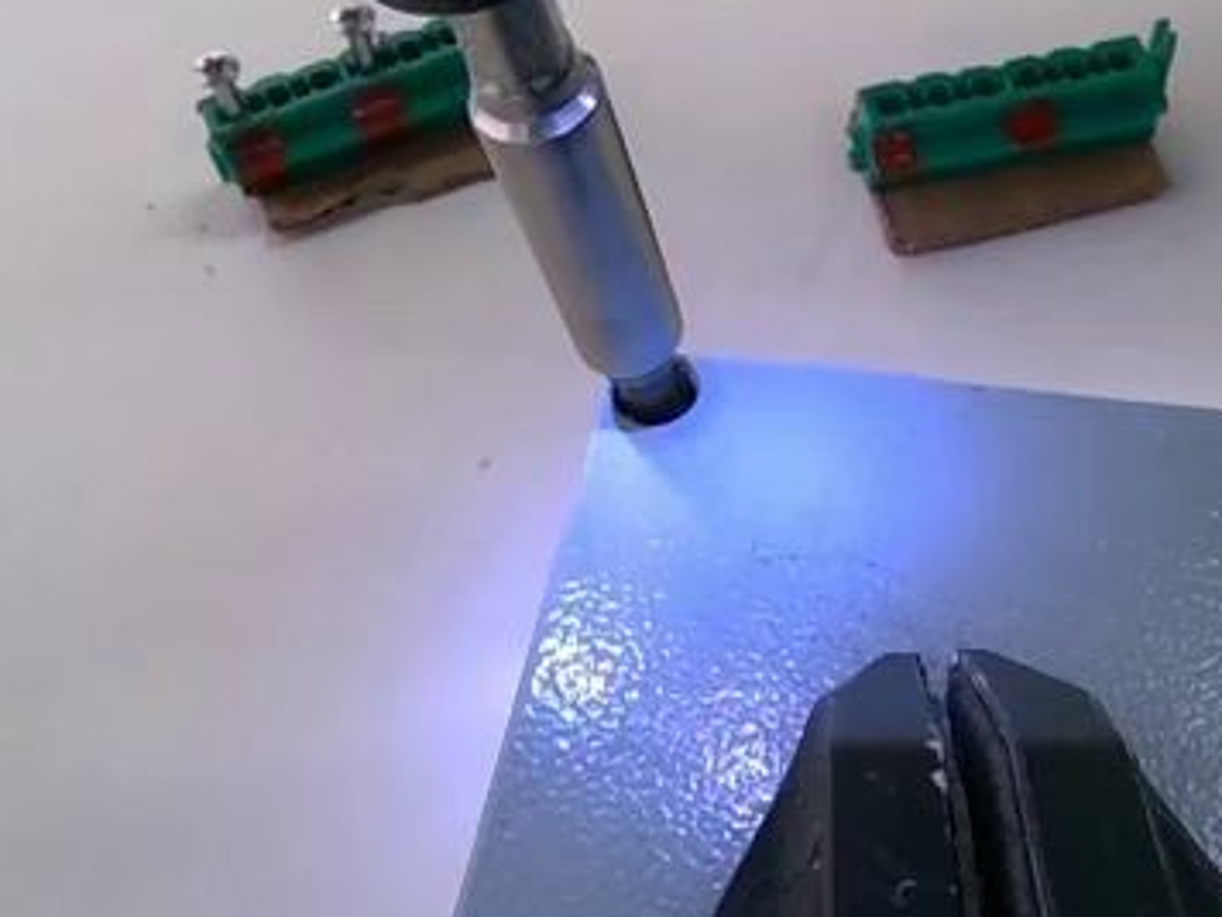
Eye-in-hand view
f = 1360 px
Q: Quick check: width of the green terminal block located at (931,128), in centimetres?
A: 1.2 cm
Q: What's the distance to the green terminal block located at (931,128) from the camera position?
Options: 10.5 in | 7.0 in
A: 7.0 in
